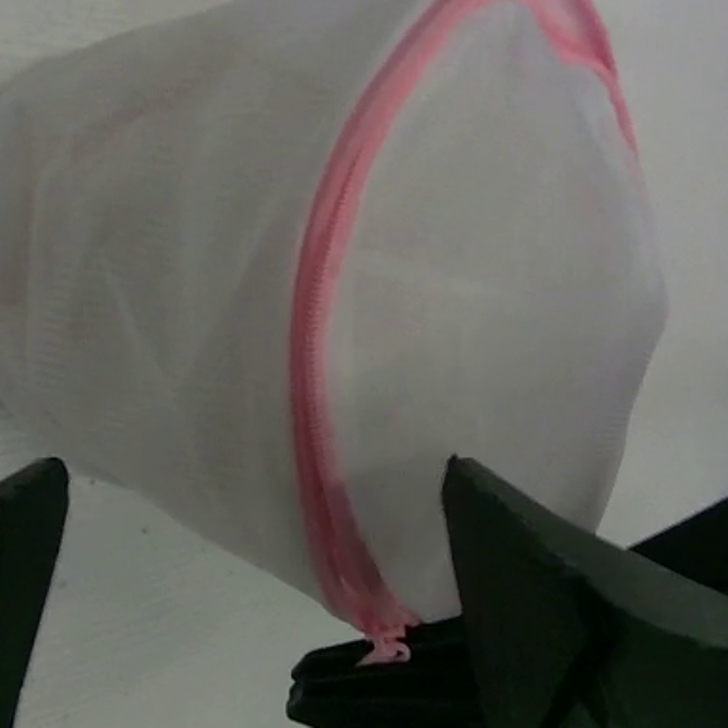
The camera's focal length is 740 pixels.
How much do the fingers need to go left or right to get in line with the pink zipper?
Right 1.7 cm
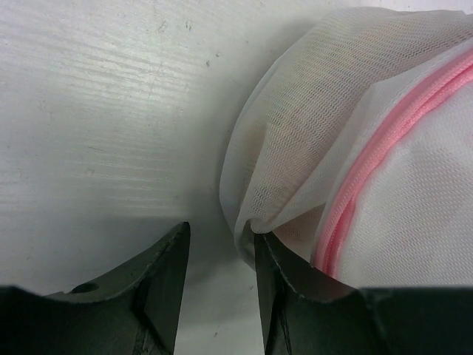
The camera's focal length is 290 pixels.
How much do the fingers need to go left or right to get in line with the pink zipper?
Right 6.4 cm
